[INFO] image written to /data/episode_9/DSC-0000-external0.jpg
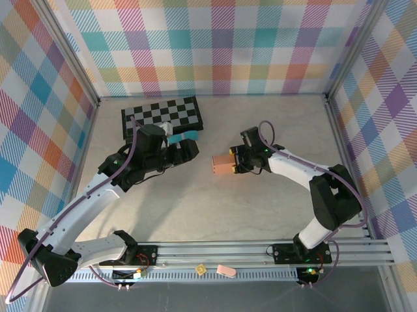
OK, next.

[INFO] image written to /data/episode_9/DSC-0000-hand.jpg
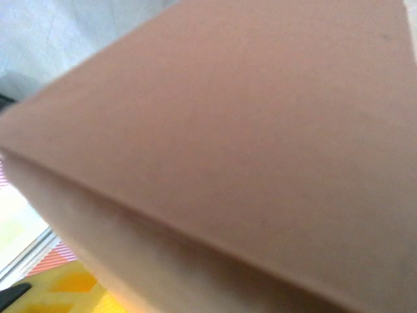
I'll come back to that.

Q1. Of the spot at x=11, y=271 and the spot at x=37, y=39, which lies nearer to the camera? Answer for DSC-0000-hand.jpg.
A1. The spot at x=37, y=39

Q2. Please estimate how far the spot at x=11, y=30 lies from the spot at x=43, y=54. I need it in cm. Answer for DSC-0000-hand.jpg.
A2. 3.4 cm

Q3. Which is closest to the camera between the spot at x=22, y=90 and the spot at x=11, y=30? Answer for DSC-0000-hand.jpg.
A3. The spot at x=11, y=30

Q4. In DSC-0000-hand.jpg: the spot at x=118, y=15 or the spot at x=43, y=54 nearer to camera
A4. The spot at x=118, y=15

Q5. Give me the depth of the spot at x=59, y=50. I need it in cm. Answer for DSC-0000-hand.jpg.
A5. 19.2 cm

